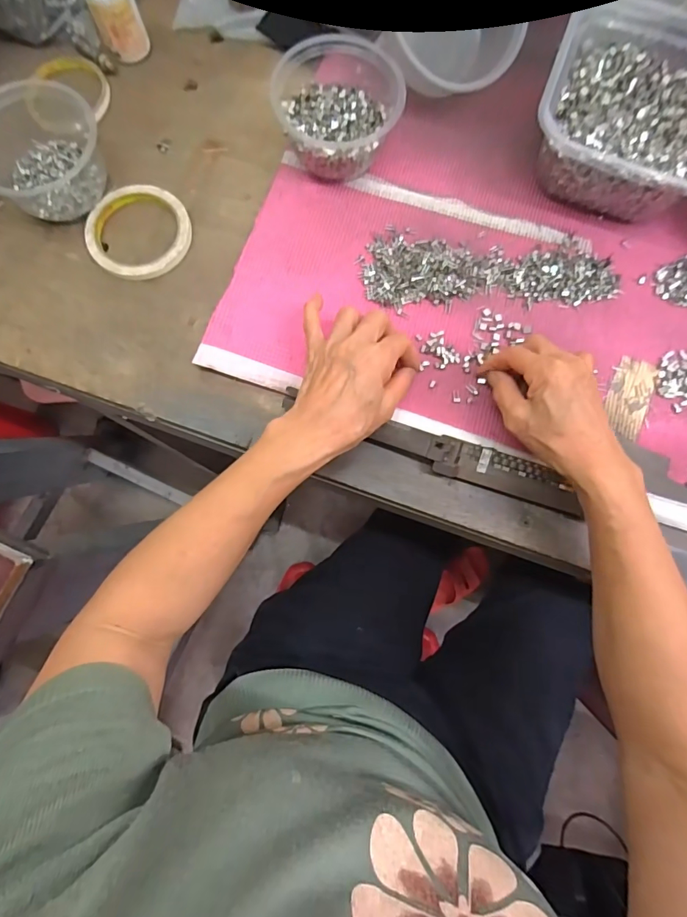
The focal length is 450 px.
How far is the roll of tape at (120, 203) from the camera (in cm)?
43.2
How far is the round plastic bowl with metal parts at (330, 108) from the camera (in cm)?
41.7
